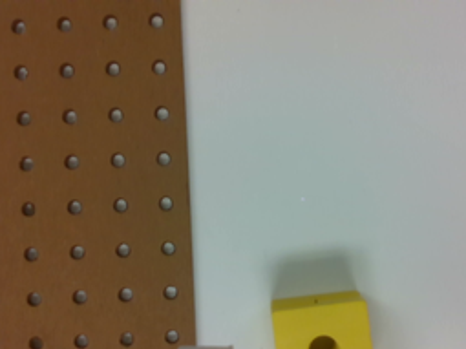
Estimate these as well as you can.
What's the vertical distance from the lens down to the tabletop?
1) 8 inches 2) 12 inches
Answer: 2
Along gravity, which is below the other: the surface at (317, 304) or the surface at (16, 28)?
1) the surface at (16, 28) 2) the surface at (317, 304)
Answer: 1
